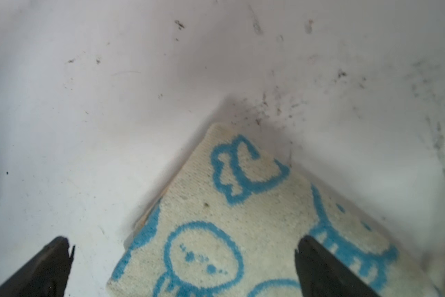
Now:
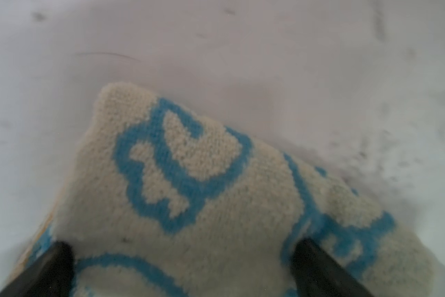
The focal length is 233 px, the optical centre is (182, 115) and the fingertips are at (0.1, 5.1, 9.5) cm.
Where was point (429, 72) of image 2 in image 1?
[296, 46]
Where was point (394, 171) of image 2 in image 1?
[289, 111]
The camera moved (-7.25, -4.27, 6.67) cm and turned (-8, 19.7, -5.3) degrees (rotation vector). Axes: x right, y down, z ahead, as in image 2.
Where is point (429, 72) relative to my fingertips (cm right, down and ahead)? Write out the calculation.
Match in image 1: (296, 46)
Lens distortion: small
Corrected for the turn = (296, 46) rotated by (8, -19.7, 5.3) degrees = (218, 25)
Parallax in x = 218 - 429 = -211 px
Pixels from centre = 218 - 182 = 36 px
Depth = (focal length * move right - pixels from centre * move ahead) / parallax = (233 * (-7.25) - 36 * 6.67) / (-211) = (-1689.25 - 240.12) / (-211) = -1929.37 / (-211) = 9.1 cm
Right of the camera = (x - centre x) * depth / focal length = (429 - 182) * 9.1 / 233 = 9.6 cm
Down from the camera = (y - centre y) * depth / focal length = (72 - 115) * 9.1 / 233 = -1.7 cm
Offset = (right, down, depth) - fingertips = (9.6, -1.7, 9.1) - (0.1, 5.1, 9.5) = (9.5, -6.8, -0.4) cm
Between the fingers? no
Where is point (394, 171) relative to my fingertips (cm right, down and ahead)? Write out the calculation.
Match in image 1: (289, 111)
Lens distortion: small
Corrected for the turn = (289, 111) rotated by (8, -19.7, 5.3) degrees = (204, 85)
Parallax in x = 204 - 394 = -190 px
Pixels from centre = 204 - 182 = 22 px
Depth = (focal length * move right - pixels from centre * move ahead) / parallax = (233 * (-7.25) - 22 * 6.67) / (-190) = (-1689.25 - 146.74) / (-190) = -1835.99 / (-190) = 9.7 cm
Right of the camera = (x - centre x) * depth / focal length = (394 - 182) * 9.7 / 233 = 8.8 cm
Down from the camera = (y - centre y) * depth / focal length = (171 - 115) * 9.7 / 233 = 2.3 cm
Offset = (right, down, depth) - fingertips = (8.8, 2.3, 9.7) - (0.1, 5.1, 9.5) = (8.7, -2.8, 0.2) cm
Between the fingers? no
